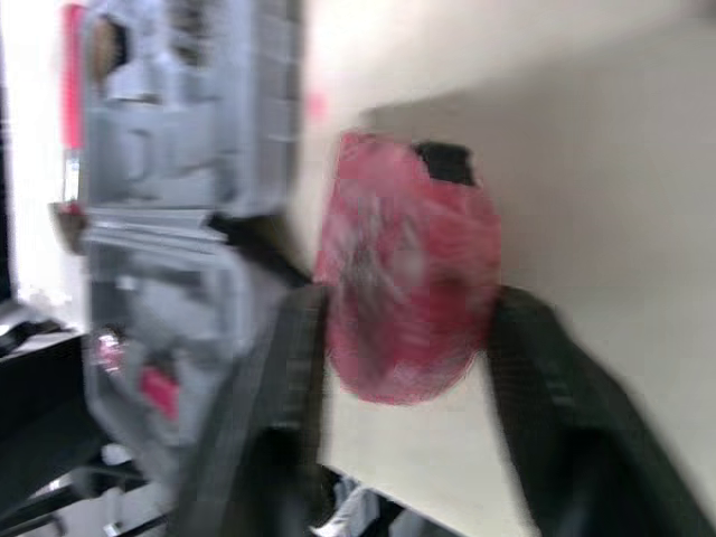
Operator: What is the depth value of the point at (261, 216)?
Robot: 16.4 cm
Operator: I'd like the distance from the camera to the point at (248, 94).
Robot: 13.9 cm
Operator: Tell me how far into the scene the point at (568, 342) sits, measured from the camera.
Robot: 6.9 cm
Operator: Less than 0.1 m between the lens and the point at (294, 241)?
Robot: nope
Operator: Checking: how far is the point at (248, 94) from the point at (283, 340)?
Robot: 10.0 cm
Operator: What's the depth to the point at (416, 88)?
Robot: 11.5 cm
